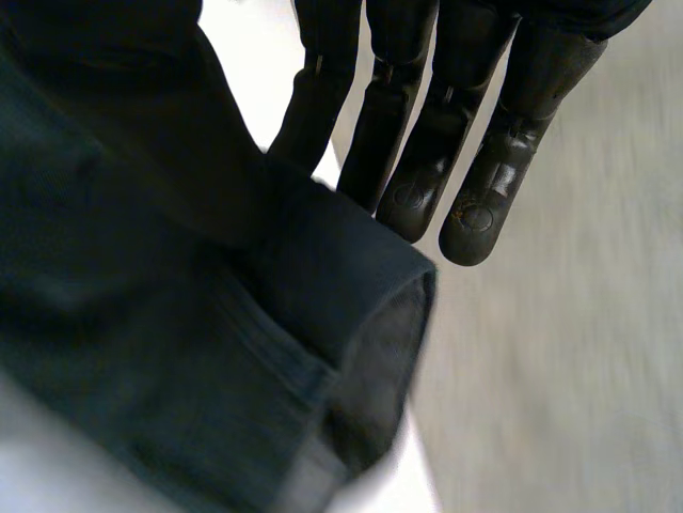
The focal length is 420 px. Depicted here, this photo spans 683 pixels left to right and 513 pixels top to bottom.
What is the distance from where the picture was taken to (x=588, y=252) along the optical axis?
0.531 metres

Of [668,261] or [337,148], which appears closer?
[668,261]

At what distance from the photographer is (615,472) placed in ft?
1.608

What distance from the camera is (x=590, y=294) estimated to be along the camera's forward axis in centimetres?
52.4

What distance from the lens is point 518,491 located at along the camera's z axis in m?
0.532

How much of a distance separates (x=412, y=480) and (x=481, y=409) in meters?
0.131

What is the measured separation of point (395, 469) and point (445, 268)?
0.899ft

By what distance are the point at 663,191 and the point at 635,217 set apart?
1.64 inches

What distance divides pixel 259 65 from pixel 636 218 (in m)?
0.510

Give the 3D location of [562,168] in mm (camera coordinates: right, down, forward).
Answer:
(300, -113, 556)

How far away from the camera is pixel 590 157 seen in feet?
1.784

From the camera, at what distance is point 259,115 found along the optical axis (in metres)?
0.489

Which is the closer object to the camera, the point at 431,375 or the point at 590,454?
the point at 590,454

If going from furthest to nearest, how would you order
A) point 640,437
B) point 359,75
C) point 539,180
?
1. point 359,75
2. point 539,180
3. point 640,437

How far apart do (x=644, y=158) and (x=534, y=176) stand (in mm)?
126

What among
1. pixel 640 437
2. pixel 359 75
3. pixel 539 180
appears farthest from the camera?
pixel 359 75

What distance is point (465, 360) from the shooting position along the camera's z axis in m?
0.580

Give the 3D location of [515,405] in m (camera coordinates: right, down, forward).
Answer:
(0.232, 0.199, 0.545)

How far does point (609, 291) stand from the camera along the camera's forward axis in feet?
1.692

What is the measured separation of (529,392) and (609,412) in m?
0.089

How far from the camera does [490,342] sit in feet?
1.868

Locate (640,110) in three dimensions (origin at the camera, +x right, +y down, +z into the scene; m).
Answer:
(0.382, -0.180, 0.525)

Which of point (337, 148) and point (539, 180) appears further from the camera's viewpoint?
point (337, 148)
